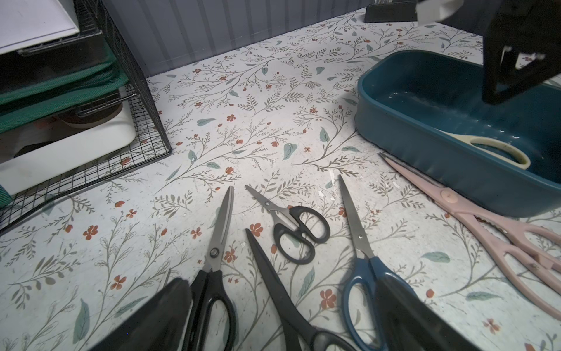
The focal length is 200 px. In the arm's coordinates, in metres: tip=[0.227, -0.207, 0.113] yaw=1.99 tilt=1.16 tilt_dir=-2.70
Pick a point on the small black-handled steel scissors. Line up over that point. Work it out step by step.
Small black-handled steel scissors: at (293, 213)
Going straight down, the gripper lands at: (288, 313)
Error right in the image ≈ 0.009 m
Error up in the image ≈ 0.090 m
Image right, in the arm's axes = (cos(yaw), sin(yaw)) = (cos(1.99), sin(1.99)) = (-0.407, 0.913)
Image up, in the arm's axes = (-sin(yaw), cos(yaw)) = (-0.913, -0.407)
Move = error right × image right + error up × image up = 0.009 × (-0.407, 0.913) + 0.090 × (-0.913, -0.407) = (-0.086, -0.028) m
Target = tip + move = (0.227, -0.207) + (-0.086, -0.028) = (0.141, -0.235) m
Length of the move = √((-0.086)² + (-0.028)²) = 0.090 m
Already lined up (within 0.02 m)? 0.090 ≥ 0.02, so no
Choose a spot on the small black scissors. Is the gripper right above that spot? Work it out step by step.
Small black scissors: at (318, 339)
Going straight down, the gripper lands at: (288, 313)
Error right in the image ≈ 0.024 m
Error up in the image ≈ -0.017 m
Image right, in the arm's axes = (cos(yaw), sin(yaw)) = (cos(1.99), sin(1.99)) = (-0.407, 0.913)
Image up, in the arm's axes = (-sin(yaw), cos(yaw)) = (-0.913, -0.407)
Move = error right × image right + error up × image up = 0.024 × (-0.407, 0.913) + (-0.017) × (-0.913, -0.407) = (0.006, 0.029) m
Target = tip + move = (0.227, -0.207) + (0.006, 0.029) = (0.233, -0.178) m
Length of the move = √(0.006² + 0.029²) = 0.030 m
Lined up (within 0.02 m)? 0.030 ≥ 0.02, so no
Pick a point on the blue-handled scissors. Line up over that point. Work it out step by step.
Blue-handled scissors: at (371, 268)
Going straight down, the gripper lands at: (288, 313)
Error right in the image ≈ 0.080 m
Error up in the image ≈ 0.031 m
Image right, in the arm's axes = (cos(yaw), sin(yaw)) = (cos(1.99), sin(1.99)) = (-0.407, 0.913)
Image up, in the arm's axes = (-sin(yaw), cos(yaw)) = (-0.913, -0.407)
Move = error right × image right + error up × image up = 0.080 × (-0.407, 0.913) + 0.031 × (-0.913, -0.407) = (-0.061, 0.060) m
Target = tip + move = (0.227, -0.207) + (-0.061, 0.060) = (0.166, -0.147) m
Length of the move = √((-0.061)² + 0.060²) = 0.086 m
Already lined up (within 0.02 m)? 0.086 ≥ 0.02, so no
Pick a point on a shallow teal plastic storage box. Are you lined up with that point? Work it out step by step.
Shallow teal plastic storage box: at (419, 91)
Going straight down, the gripper lands at: (288, 313)
Error right in the image ≈ 0.230 m
Error up in the image ≈ 0.284 m
Image right, in the arm's axes = (cos(yaw), sin(yaw)) = (cos(1.99), sin(1.99)) = (-0.407, 0.913)
Image up, in the arm's axes = (-sin(yaw), cos(yaw)) = (-0.913, -0.407)
Move = error right × image right + error up × image up = 0.230 × (-0.407, 0.913) + 0.284 × (-0.913, -0.407) = (-0.353, 0.094) m
Target = tip + move = (0.227, -0.207) + (-0.353, 0.094) = (-0.126, -0.113) m
Length of the move = √((-0.353)² + 0.094²) = 0.365 m
Lined up (within 0.02 m)? 0.365 ≥ 0.02, so no
